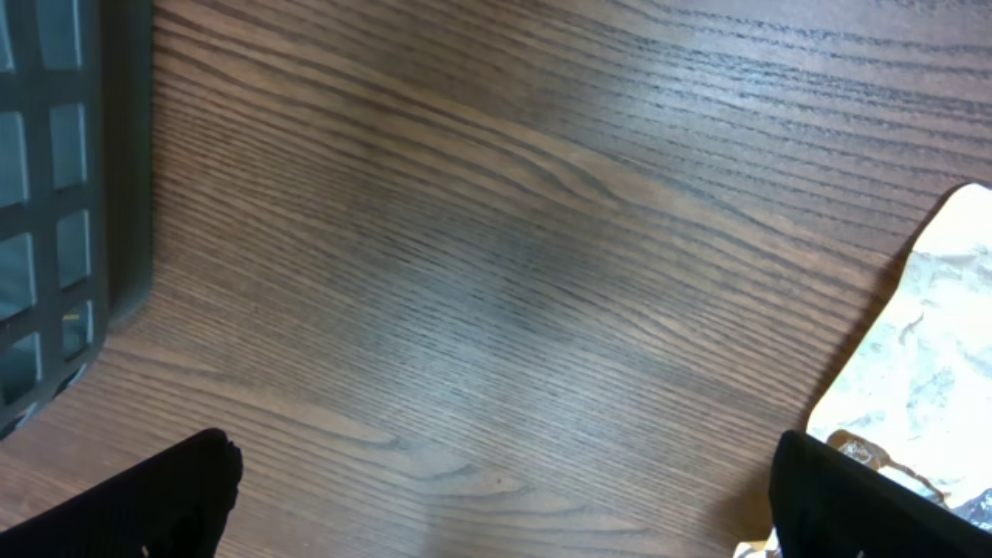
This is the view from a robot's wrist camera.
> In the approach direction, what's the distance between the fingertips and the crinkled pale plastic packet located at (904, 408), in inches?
about 3.2 inches
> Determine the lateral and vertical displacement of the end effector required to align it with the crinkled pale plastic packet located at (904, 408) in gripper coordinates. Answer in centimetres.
15.8 centimetres right, then 5.7 centimetres down
